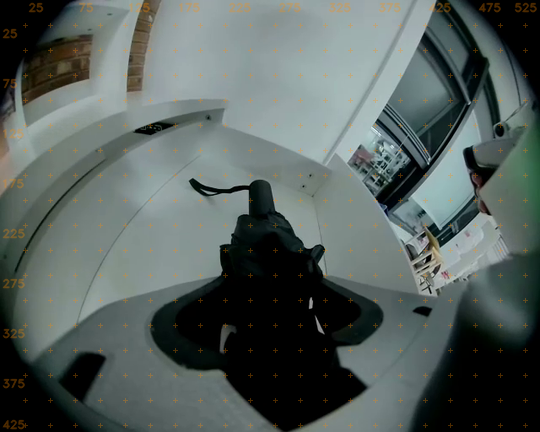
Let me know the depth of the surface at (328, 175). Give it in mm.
Close to 263mm.

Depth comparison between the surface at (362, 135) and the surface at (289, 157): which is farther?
The surface at (362, 135), it's more distant.

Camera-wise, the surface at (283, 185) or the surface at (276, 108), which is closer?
The surface at (283, 185) is closer.

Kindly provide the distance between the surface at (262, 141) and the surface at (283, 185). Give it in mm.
109mm

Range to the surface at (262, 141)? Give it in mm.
Around 231mm.

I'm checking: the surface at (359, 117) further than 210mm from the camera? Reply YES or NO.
YES.

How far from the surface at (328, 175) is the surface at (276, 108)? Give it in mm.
Roughly 414mm.

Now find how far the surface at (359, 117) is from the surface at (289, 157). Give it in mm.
It's about 480mm.

